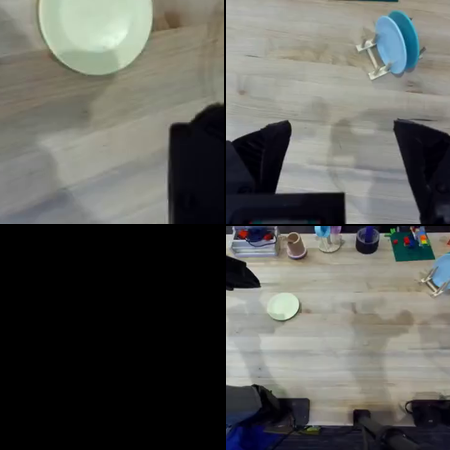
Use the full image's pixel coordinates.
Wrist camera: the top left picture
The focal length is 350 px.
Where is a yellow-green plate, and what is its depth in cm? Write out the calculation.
Location: (96, 11)
Edge pixels: (38, 13), (152, 13)
Span in the image = 152 - 38 = 114 px
Real span ≈ 11.3 cm
Depth = focal length × real span / span in the image = 350 × 11.3 / 114 = 34.7 cm
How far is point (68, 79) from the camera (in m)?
0.329
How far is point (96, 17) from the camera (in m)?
0.330
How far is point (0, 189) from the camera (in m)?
0.309
